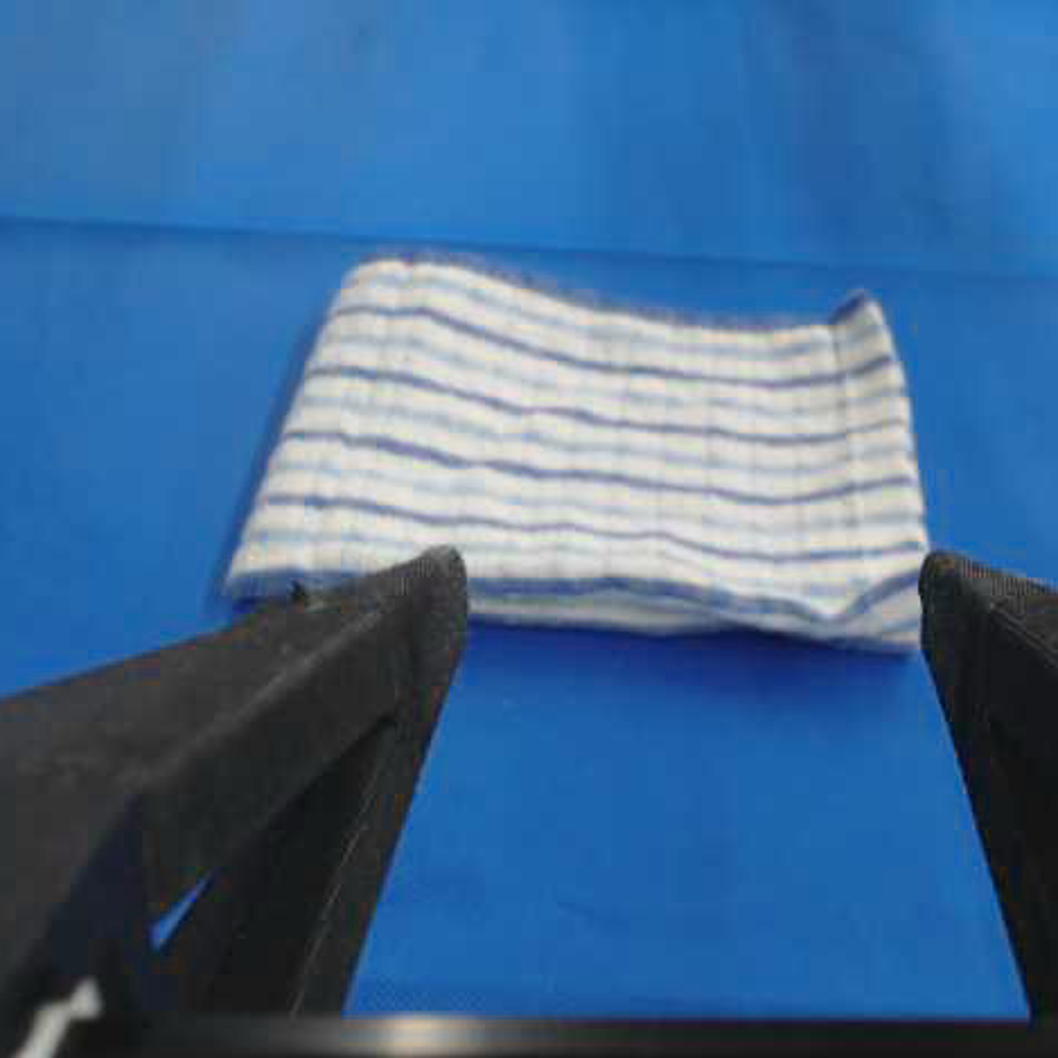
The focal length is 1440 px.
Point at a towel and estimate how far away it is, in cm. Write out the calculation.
Location: (594, 443)
Edge pixels: (280, 423), (918, 479)
Apparent size = sqrt((918 - 280)**2 + (479 - 423)**2) = 640 px
Actual size ~ 18.4 cm
Depth = focal length * actual size / apparent size = 1440 * 18.4 / 640 = 41.4 cm
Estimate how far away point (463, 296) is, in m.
0.451
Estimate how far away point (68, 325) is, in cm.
45.6
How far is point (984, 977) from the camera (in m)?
0.320
